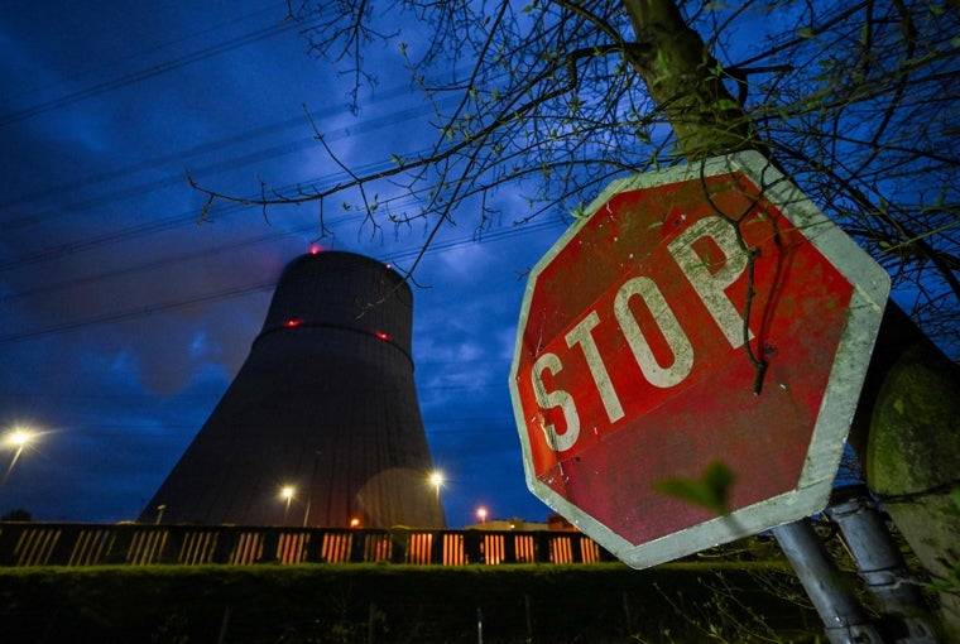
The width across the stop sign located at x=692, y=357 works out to 88.0 cm.
